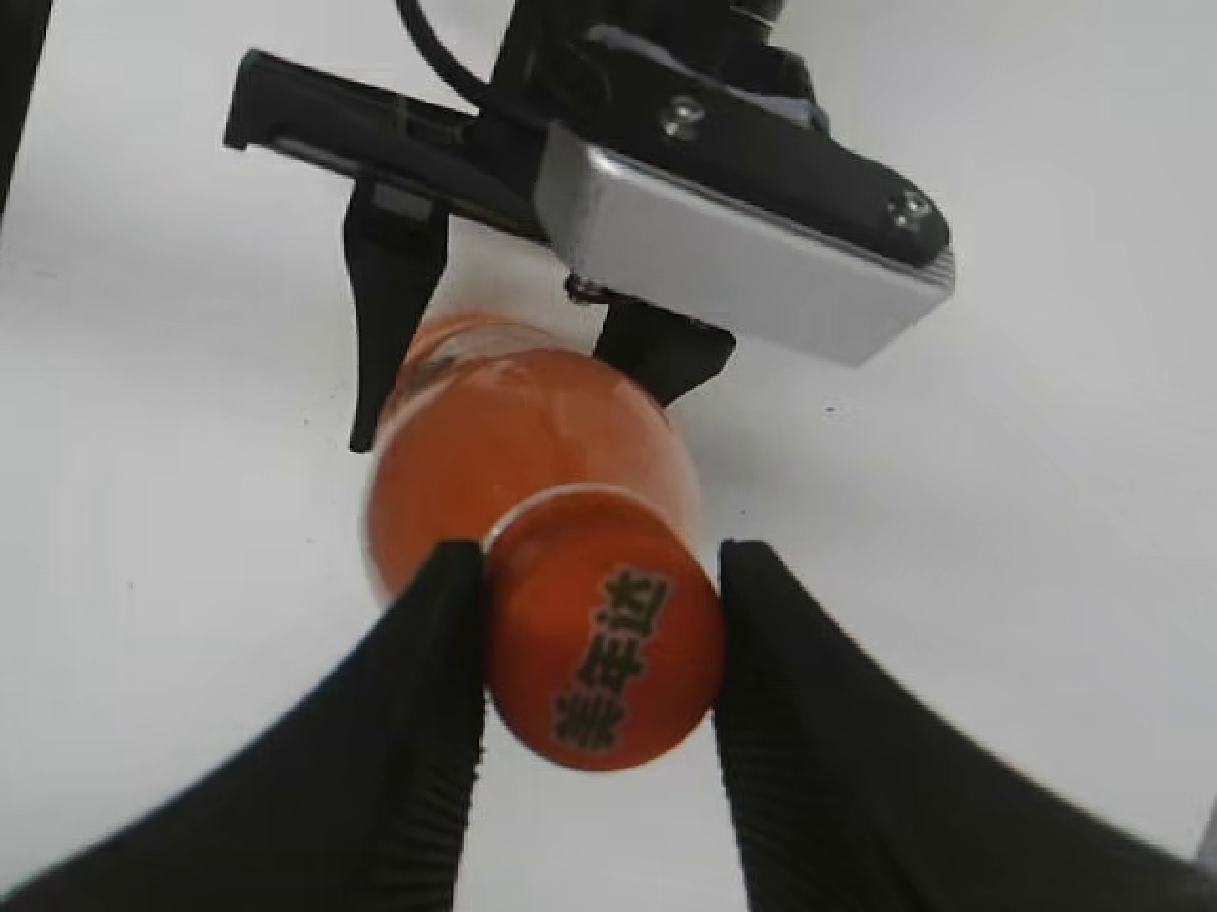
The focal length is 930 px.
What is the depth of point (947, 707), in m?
0.401
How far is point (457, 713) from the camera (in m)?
0.097
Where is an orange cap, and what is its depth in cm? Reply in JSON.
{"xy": [605, 637], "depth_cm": 10.4}
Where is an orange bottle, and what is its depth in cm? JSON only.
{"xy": [518, 445], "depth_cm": 14.1}
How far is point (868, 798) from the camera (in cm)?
6.7
